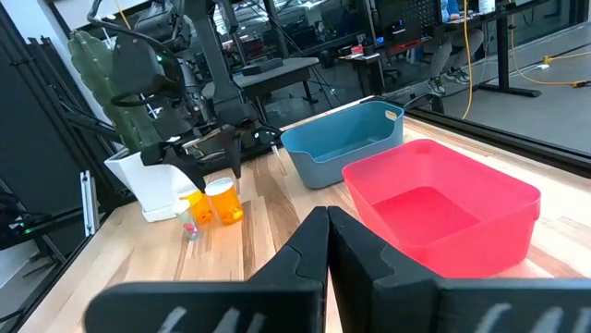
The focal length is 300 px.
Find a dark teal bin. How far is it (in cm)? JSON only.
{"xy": [354, 133], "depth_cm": 61.4}
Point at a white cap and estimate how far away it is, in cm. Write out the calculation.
Location: (220, 185)
Edges: (206, 193), (232, 180)
Size in pixels = sqrt((232 - 206)^2 + (193 - 180)^2) = 29 px
Real size: about 4.6 cm
Depth = focal length * real size / size in pixels = 300 * 4.6 / 29 = 47.6 cm
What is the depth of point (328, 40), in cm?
347.1
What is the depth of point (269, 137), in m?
0.777
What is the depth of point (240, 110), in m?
0.447
